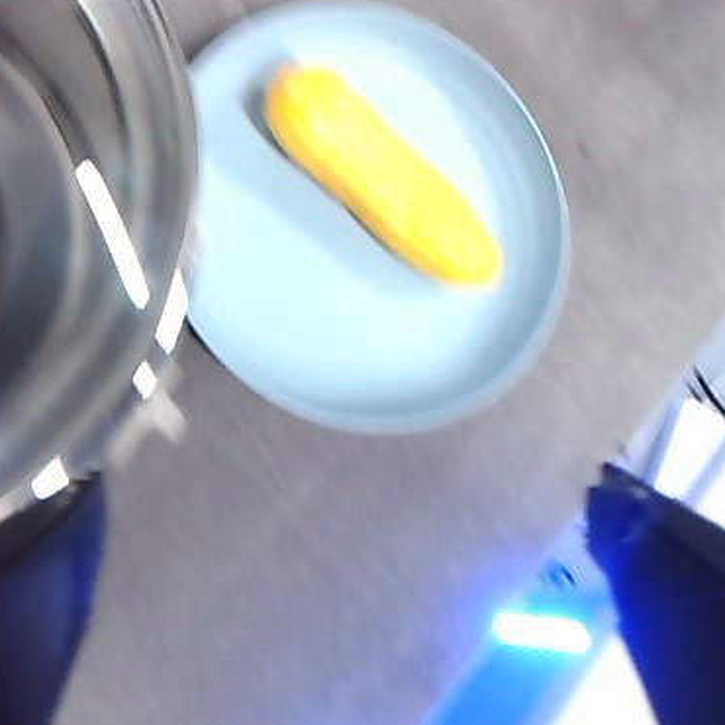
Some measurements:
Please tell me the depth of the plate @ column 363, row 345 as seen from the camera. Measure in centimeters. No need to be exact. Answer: About 40 centimeters.
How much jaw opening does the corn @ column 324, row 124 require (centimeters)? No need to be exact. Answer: About 4 centimeters.
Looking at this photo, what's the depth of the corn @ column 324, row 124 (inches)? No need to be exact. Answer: About 15 inches.
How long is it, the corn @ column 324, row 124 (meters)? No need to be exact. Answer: About 0.14 meters.
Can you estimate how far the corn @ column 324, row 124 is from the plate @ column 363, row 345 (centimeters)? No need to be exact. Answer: About 10 centimeters.
